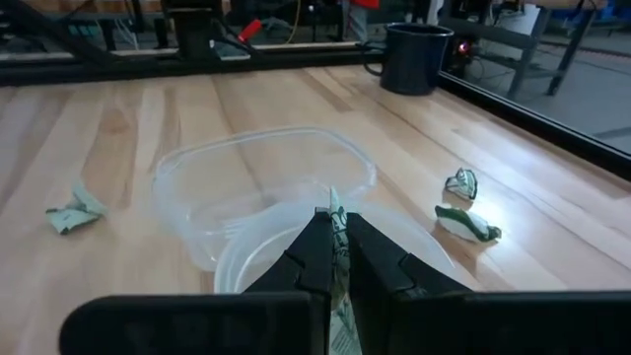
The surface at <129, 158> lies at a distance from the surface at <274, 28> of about 349.2 cm.
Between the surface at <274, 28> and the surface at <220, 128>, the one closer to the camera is the surface at <220, 128>.
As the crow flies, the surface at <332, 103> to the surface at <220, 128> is 16.4 cm.
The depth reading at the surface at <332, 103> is 44.9 cm.
